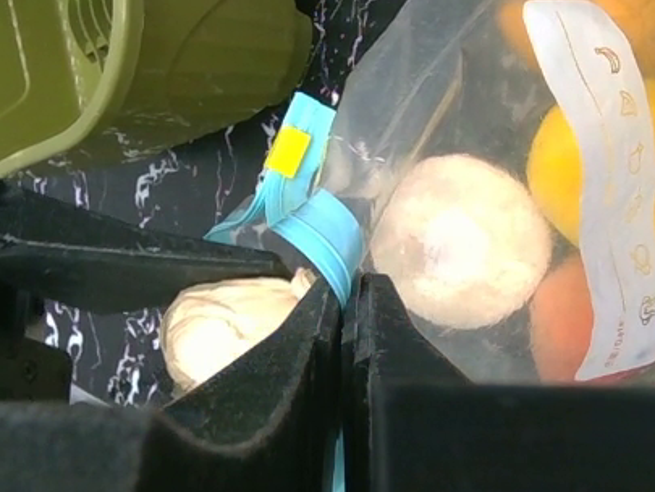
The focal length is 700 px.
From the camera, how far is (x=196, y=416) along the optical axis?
0.080 metres

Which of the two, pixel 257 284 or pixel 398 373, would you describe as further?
pixel 257 284

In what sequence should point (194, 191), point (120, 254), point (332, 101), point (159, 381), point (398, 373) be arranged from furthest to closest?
1. point (159, 381)
2. point (194, 191)
3. point (332, 101)
4. point (120, 254)
5. point (398, 373)

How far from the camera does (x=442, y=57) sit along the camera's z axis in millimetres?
209

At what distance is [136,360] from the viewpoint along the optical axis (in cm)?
63.4

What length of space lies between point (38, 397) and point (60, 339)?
51.1 centimetres

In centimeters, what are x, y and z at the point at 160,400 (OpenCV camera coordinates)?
(-14.1, 13.2, 62.3)

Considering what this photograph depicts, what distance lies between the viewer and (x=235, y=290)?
20.4cm

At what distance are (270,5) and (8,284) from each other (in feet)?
0.864

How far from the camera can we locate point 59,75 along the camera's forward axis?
577mm

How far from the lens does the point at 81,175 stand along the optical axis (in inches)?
25.33

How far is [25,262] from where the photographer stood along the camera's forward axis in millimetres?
195

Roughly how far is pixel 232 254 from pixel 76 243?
0.041m

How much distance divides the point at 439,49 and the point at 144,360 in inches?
19.06

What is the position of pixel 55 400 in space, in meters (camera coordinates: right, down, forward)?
(-0.084, 0.048, 0.229)

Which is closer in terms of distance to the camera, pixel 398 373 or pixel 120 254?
pixel 398 373

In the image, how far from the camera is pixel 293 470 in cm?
7.9

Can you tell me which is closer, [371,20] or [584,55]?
[584,55]

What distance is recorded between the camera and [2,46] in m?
0.549

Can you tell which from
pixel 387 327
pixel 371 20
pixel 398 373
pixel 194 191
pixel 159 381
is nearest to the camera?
pixel 398 373

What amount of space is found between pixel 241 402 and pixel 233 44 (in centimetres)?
34.1

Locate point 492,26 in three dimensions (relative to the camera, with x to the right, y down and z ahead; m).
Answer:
(0.052, -0.069, 0.214)

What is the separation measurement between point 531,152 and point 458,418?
0.180 meters
